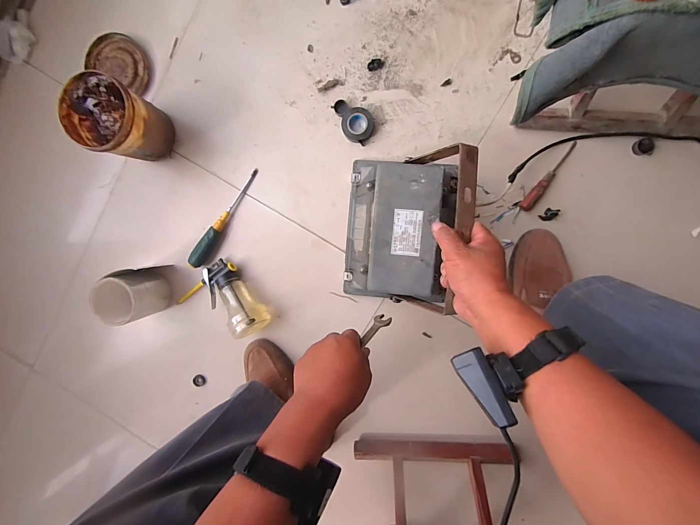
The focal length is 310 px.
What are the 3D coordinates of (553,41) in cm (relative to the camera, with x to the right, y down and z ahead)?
(22.3, -24.2, 34.4)

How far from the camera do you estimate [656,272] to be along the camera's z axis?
56.3 cm

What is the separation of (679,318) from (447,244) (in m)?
0.255

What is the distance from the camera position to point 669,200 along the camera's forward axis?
21.59 inches

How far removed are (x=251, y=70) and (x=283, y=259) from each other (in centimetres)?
36.3

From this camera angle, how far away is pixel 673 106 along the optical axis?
0.503m

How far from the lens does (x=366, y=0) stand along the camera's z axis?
560mm

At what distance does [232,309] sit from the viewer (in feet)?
1.965

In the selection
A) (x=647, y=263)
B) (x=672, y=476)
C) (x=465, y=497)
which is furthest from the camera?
(x=465, y=497)

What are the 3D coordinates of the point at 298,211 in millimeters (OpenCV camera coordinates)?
(-103, -101, 622)

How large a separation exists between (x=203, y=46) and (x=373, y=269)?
0.536 meters

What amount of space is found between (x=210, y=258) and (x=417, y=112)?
488 millimetres

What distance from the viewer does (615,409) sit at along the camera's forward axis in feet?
0.770

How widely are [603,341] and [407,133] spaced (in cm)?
44.1

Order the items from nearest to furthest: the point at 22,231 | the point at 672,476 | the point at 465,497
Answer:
1. the point at 672,476
2. the point at 465,497
3. the point at 22,231

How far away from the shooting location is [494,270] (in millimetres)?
335

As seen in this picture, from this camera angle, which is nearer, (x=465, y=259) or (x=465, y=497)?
(x=465, y=259)

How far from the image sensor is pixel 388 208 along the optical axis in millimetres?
440

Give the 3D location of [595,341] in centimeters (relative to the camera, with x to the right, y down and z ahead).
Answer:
(31.5, 10.1, 40.4)

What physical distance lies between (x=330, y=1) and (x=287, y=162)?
0.291 meters

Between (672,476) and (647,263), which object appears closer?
(672,476)

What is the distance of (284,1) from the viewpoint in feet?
1.865

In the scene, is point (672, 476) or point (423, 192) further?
point (423, 192)
